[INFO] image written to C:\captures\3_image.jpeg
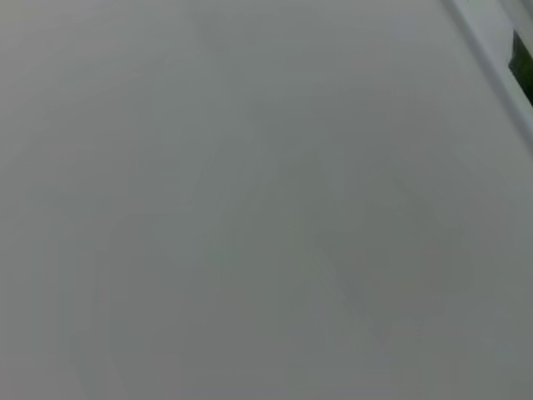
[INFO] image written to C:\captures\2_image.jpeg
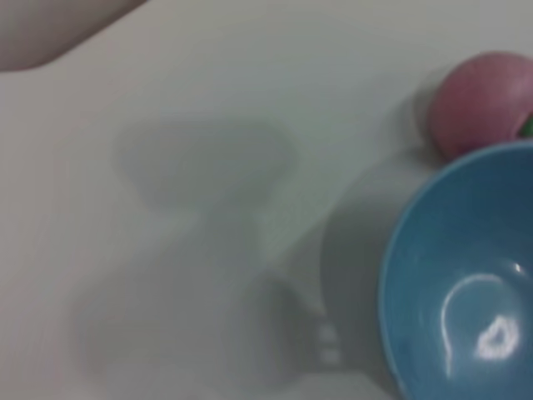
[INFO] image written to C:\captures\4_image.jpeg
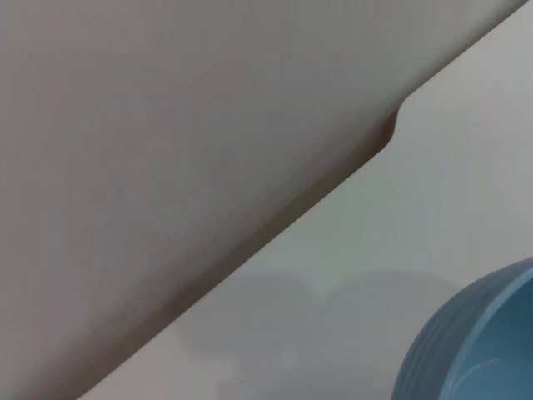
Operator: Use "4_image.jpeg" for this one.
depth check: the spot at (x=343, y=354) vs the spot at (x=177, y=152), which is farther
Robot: spot at (x=343, y=354)
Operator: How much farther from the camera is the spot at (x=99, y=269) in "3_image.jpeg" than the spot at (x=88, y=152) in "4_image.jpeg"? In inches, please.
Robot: 10.8
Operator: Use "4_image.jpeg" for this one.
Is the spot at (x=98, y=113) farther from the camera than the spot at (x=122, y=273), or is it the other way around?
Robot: spot at (x=122, y=273)
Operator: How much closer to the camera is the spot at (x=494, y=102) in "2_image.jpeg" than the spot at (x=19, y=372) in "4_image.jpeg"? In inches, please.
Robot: 2.4
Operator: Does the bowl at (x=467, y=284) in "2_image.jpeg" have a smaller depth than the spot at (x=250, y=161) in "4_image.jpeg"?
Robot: Yes.
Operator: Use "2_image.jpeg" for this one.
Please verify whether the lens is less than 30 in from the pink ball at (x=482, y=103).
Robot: Yes.
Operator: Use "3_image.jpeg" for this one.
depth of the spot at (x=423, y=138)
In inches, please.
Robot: 29.5
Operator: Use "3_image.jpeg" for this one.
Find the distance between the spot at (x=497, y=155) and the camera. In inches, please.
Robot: 31.5
